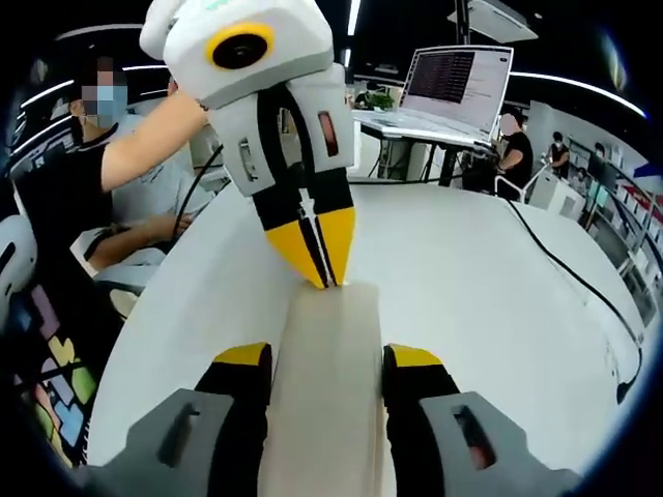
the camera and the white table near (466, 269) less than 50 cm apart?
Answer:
Yes.
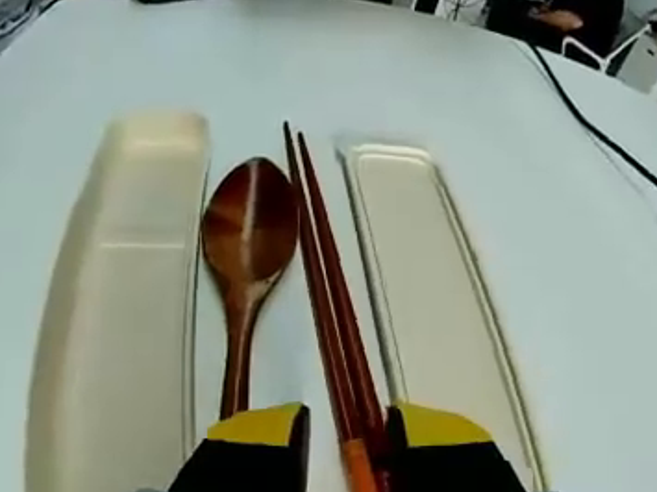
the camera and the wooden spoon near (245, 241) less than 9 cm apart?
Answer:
No.
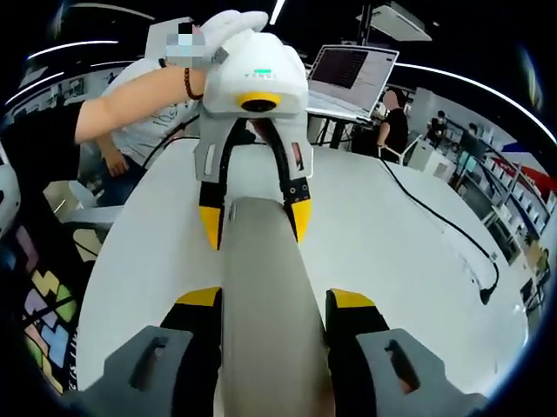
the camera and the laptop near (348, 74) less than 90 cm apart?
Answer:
Yes.
